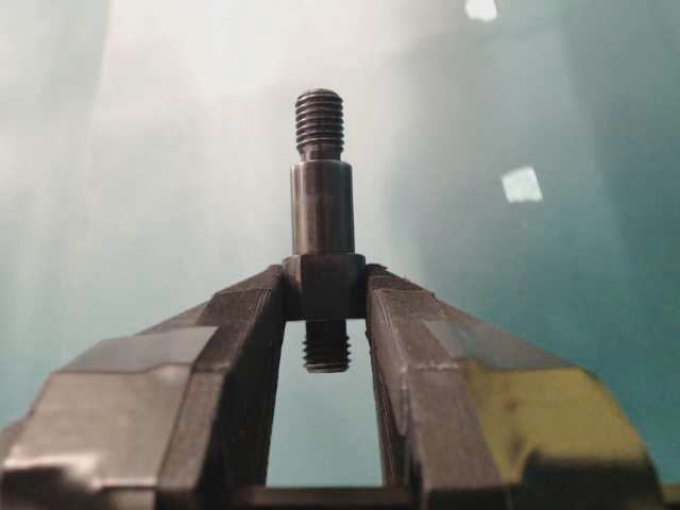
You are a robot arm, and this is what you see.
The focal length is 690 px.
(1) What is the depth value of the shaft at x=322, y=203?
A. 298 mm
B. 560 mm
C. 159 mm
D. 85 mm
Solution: C. 159 mm
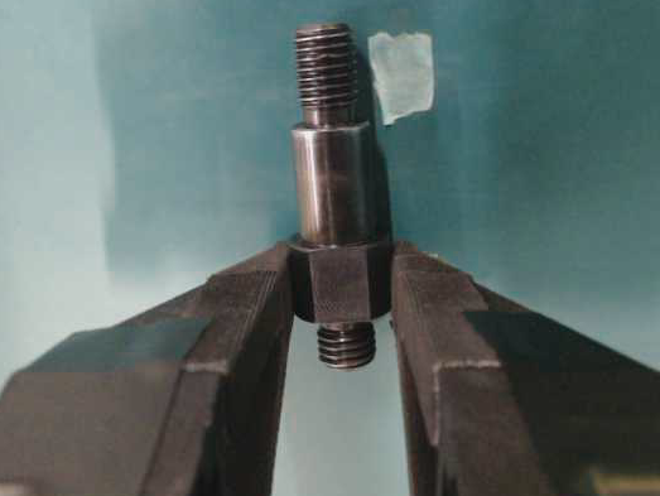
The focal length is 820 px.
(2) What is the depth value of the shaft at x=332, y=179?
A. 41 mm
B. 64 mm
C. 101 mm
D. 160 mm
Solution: D. 160 mm
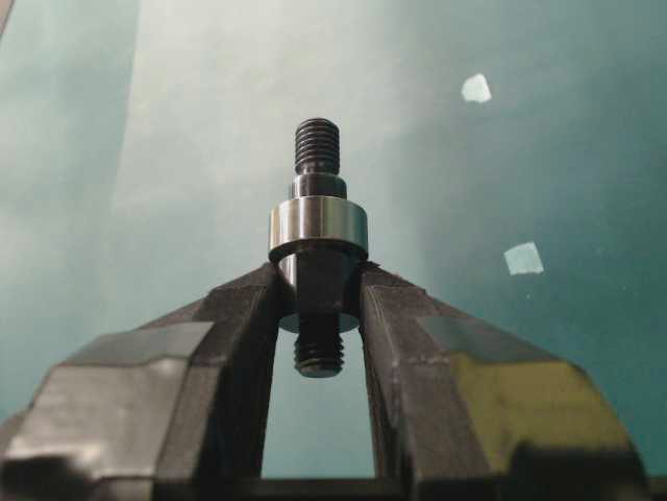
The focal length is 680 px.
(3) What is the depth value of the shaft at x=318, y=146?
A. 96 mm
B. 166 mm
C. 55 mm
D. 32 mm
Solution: B. 166 mm
